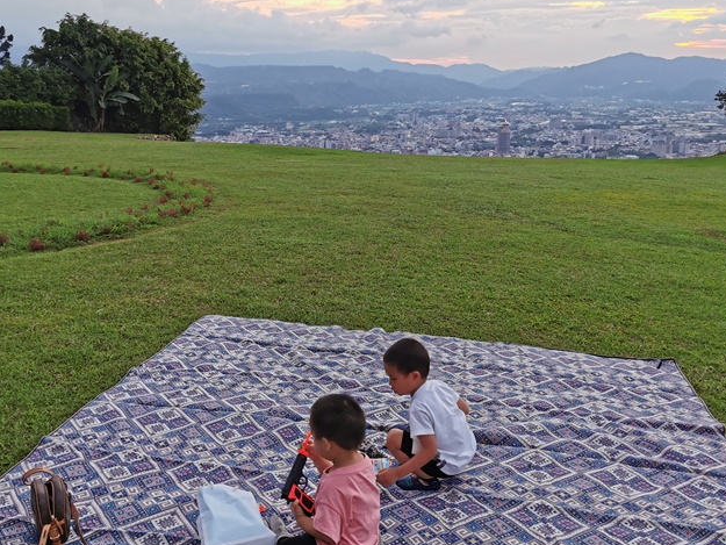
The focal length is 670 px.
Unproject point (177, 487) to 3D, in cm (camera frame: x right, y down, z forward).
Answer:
(-116, 134, 415)

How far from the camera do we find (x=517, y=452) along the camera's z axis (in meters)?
4.76

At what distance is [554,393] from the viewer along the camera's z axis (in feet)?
18.6

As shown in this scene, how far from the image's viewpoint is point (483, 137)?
4317 centimetres

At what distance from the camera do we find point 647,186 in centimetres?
1762

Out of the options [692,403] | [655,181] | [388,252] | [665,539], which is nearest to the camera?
[665,539]

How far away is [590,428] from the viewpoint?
5.10m

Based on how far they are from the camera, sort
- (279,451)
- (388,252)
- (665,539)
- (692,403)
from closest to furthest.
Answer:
1. (665,539)
2. (279,451)
3. (692,403)
4. (388,252)

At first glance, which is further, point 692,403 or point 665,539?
point 692,403

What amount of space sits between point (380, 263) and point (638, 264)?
3765 mm

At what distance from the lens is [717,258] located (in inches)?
411

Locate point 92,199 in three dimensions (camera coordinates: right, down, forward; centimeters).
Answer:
(-549, -148, 1339)

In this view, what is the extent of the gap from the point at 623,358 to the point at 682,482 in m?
2.14

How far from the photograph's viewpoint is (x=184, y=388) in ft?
17.9

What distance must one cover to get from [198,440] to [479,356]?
9.42ft

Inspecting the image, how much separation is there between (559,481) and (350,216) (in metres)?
8.67

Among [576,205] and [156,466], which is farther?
[576,205]

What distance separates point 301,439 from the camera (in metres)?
4.78

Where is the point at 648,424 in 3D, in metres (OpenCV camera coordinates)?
(2.17, 1.16, 5.21)

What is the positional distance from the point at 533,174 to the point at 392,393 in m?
15.4

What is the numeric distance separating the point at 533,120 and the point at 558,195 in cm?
4702

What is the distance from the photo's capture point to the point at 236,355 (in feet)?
20.2

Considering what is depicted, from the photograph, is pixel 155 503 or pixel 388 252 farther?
pixel 388 252
